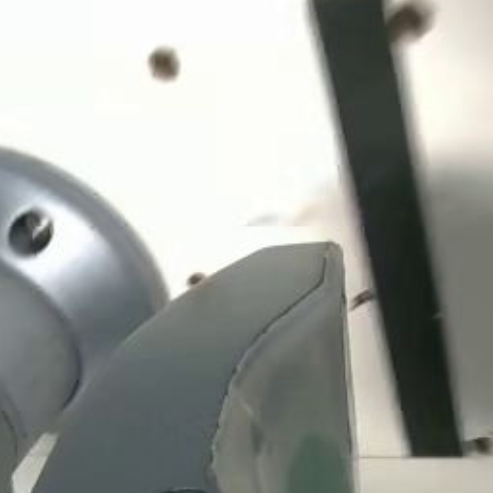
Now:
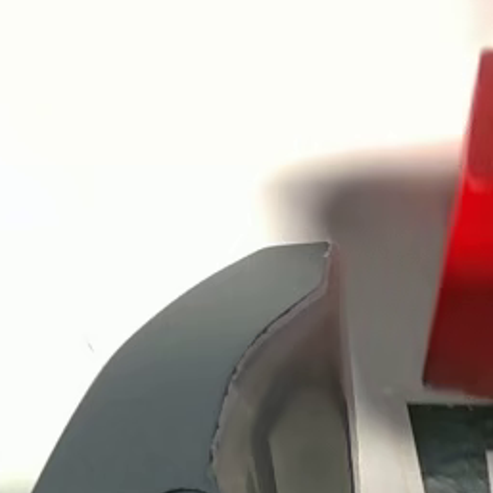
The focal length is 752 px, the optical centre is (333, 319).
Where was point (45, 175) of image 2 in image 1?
out of view
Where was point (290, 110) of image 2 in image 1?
out of view
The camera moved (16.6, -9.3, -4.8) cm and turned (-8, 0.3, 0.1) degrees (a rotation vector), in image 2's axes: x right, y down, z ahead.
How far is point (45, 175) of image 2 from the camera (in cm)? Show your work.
In image 1: out of view, so can't triangulate
Depth: about 15.7 cm
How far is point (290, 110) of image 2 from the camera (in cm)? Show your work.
In image 1: out of view, so can't triangulate
Depth: about 13.6 cm
